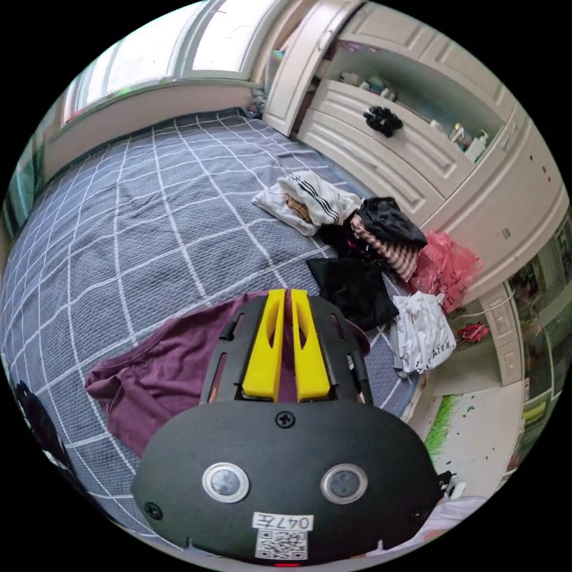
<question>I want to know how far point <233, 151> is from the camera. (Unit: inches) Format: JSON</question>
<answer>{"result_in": 25.2}</answer>
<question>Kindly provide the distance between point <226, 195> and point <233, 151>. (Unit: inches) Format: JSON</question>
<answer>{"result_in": 16.4}</answer>
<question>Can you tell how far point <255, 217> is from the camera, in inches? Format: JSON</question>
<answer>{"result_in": 18.5}</answer>
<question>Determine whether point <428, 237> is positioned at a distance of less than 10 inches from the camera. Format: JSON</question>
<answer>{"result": false}</answer>
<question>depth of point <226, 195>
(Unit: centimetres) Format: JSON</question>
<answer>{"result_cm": 48.5}</answer>
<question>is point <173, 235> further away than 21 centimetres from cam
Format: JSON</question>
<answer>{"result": true}</answer>
